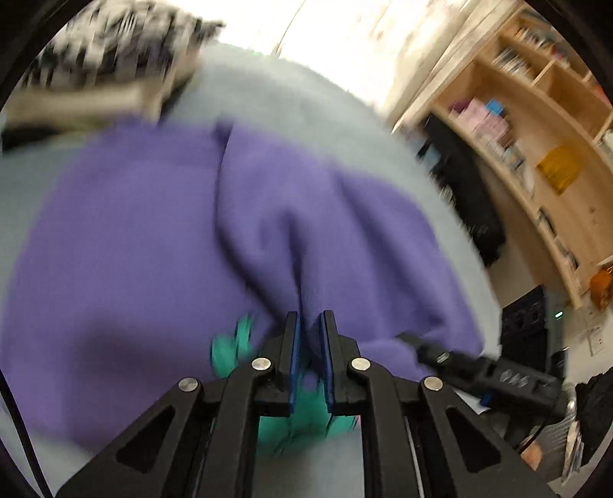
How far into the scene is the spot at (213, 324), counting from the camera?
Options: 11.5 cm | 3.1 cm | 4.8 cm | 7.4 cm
11.5 cm

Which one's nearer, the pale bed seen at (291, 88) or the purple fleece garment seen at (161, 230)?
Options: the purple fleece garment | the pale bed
the purple fleece garment

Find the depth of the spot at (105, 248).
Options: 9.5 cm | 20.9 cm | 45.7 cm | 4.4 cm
9.5 cm

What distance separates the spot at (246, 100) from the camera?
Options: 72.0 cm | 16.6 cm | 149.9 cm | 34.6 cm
34.6 cm

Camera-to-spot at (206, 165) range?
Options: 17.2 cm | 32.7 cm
17.2 cm

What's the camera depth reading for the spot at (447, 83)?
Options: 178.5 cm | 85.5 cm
85.5 cm

